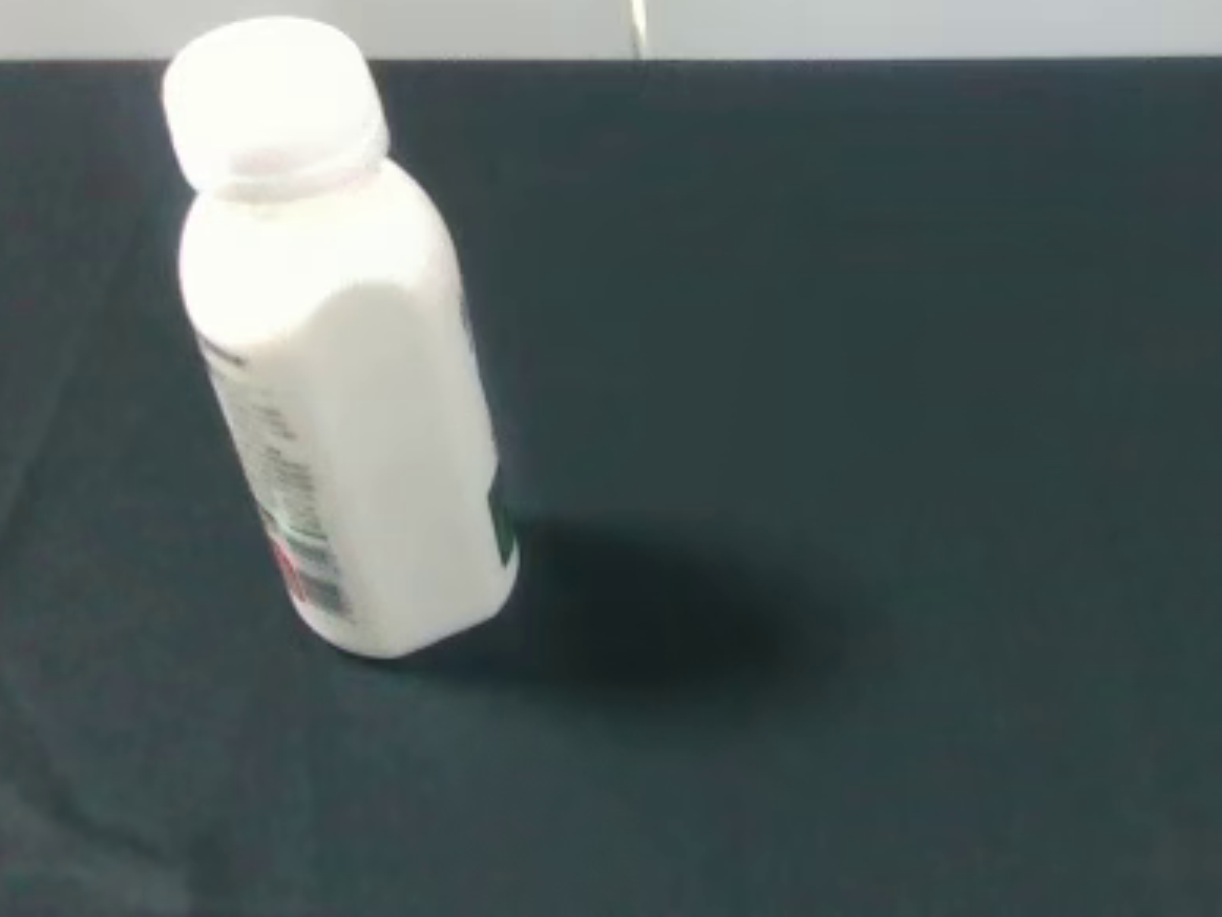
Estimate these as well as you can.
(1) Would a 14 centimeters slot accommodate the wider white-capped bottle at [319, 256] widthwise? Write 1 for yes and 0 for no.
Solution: 1
